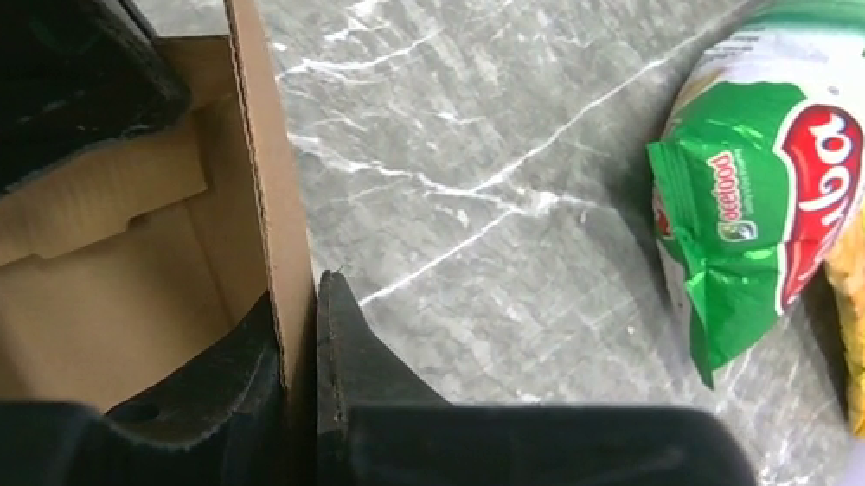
In image terms, is the cardboard box at (x=83, y=286) left of the end effector? Answer yes or no. yes
How far forward is the cardboard box at (x=83, y=286), measured from the fingertips along where the gripper points? Round it. Reply in plain English. The cardboard box at (x=83, y=286): 0.06 metres.
